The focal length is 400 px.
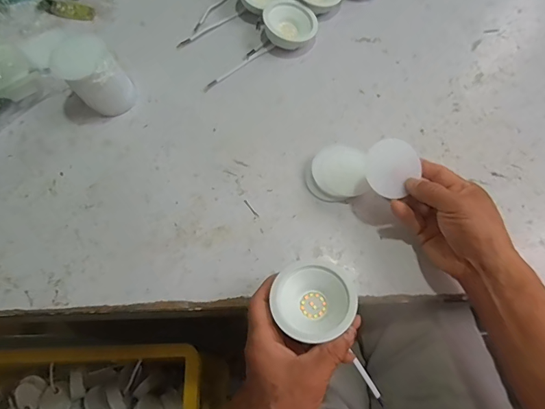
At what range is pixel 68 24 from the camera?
0.567 metres

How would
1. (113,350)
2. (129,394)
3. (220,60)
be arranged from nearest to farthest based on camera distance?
1. (220,60)
2. (113,350)
3. (129,394)

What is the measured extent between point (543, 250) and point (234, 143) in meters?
0.353

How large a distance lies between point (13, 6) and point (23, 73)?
12.7 centimetres

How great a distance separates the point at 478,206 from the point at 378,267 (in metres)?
0.116

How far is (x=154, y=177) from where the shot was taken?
473mm

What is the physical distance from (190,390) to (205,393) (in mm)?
131

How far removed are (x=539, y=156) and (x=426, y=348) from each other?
0.820 feet

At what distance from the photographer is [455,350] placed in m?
0.429

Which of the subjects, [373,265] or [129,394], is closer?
[373,265]

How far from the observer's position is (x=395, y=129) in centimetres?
48.4

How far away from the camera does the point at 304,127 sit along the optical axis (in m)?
0.489

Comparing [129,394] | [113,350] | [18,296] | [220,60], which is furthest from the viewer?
[129,394]

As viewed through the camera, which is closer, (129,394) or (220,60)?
(220,60)

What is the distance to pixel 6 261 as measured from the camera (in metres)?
0.440

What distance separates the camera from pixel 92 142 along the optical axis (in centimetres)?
49.5

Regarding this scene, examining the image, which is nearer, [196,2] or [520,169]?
[520,169]

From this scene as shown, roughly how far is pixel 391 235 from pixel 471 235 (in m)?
0.097

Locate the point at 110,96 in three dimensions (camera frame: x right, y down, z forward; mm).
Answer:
(-195, -130, 486)

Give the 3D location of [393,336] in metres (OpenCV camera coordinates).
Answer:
(0.135, 0.147, 0.449)

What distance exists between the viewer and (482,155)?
0.463 meters

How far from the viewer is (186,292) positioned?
416mm

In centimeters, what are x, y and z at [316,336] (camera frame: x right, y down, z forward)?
(3.5, 10.7, 32.6)
